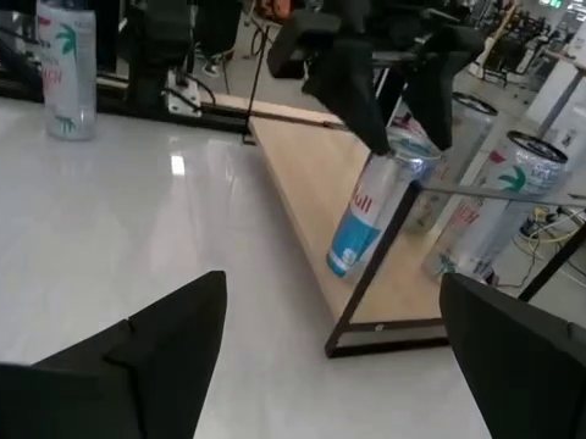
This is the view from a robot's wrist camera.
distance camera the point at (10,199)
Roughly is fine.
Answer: 40 cm.
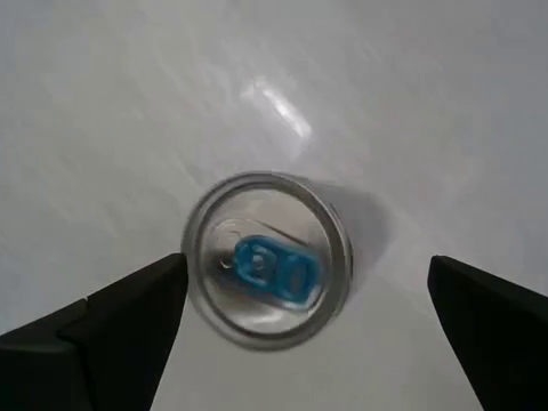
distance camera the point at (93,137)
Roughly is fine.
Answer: 23 cm.
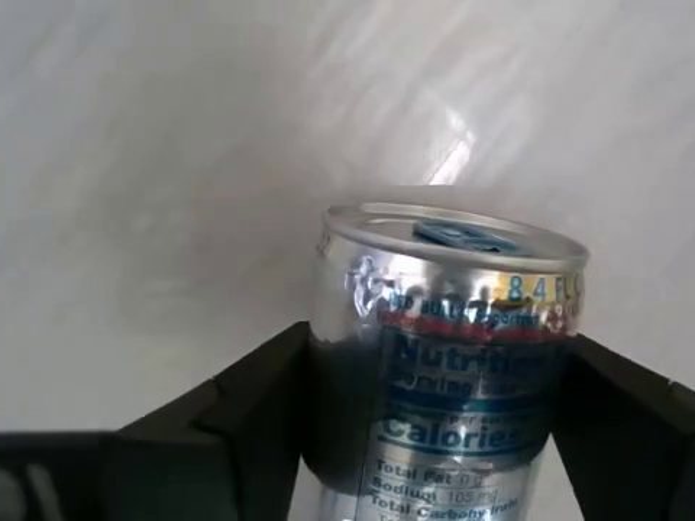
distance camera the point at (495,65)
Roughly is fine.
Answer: 11 cm.
